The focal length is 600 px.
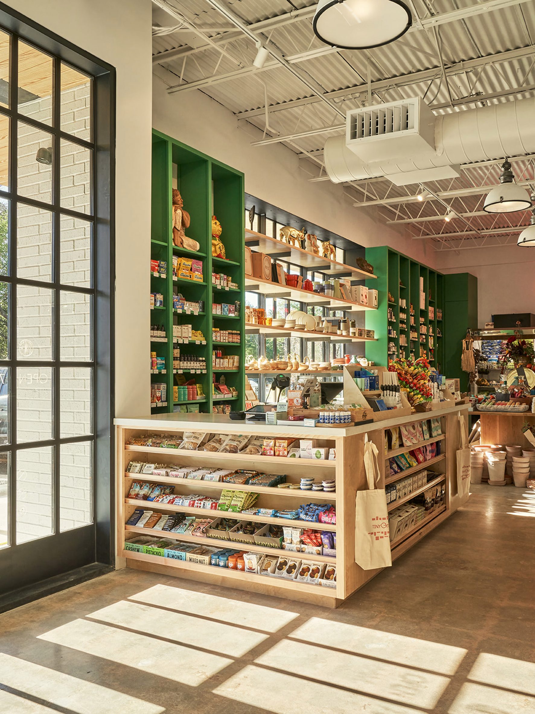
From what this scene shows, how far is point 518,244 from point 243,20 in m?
5.44

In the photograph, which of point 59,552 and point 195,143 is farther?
point 195,143

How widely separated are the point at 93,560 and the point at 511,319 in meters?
11.6

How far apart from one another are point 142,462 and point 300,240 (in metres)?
4.96

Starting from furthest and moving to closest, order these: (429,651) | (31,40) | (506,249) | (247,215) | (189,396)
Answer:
(506,249) → (247,215) → (189,396) → (31,40) → (429,651)

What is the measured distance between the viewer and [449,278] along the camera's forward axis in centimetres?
1435

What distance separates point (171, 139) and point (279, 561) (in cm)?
408

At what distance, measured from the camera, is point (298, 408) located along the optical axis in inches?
169

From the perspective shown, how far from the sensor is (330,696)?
110 inches

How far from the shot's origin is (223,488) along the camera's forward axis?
14.5 ft

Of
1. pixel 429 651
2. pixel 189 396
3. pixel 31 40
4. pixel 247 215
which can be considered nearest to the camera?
pixel 429 651

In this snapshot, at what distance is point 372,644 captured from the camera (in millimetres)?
3342

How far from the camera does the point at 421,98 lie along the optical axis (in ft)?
18.6

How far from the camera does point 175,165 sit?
666cm

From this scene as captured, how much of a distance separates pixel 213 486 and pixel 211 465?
0.40 m

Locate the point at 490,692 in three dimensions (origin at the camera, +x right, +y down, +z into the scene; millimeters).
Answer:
(1059, 1590, 2836)

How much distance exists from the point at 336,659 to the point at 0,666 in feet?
5.69

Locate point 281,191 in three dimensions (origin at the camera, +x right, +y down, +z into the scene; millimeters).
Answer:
(207, -2408, 8727)

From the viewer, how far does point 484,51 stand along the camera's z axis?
21.1 feet

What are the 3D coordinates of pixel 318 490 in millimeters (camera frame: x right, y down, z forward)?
(340, 891, 3980)

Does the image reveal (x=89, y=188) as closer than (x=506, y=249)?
Yes

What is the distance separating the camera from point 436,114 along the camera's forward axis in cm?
812

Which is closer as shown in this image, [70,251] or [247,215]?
[70,251]
